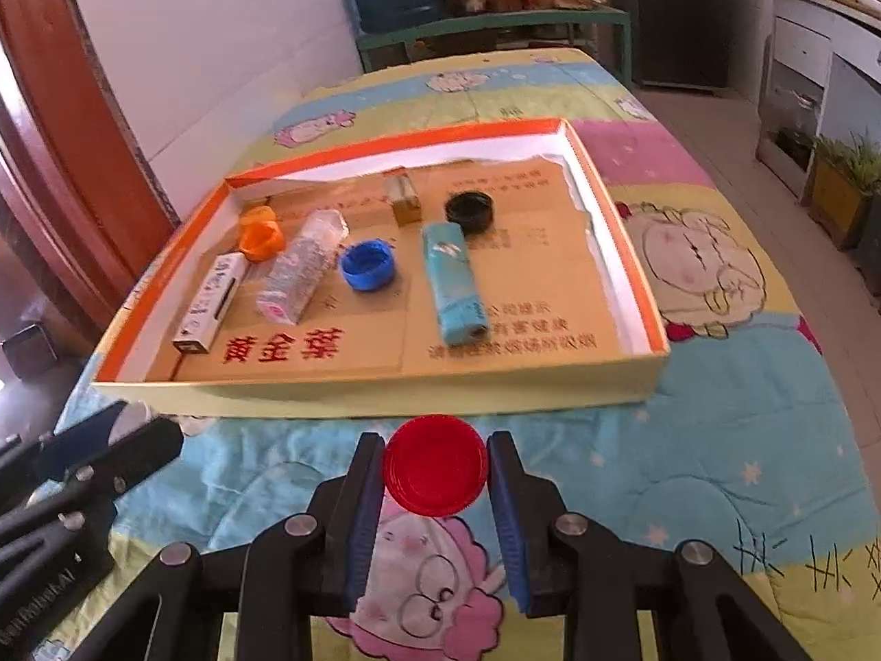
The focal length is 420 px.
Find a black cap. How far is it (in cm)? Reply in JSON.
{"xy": [470, 208], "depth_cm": 24.6}
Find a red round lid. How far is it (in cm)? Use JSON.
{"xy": [436, 458], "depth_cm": 11.8}
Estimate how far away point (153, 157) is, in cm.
33.7
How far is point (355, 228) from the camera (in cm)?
27.5
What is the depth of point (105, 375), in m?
0.198
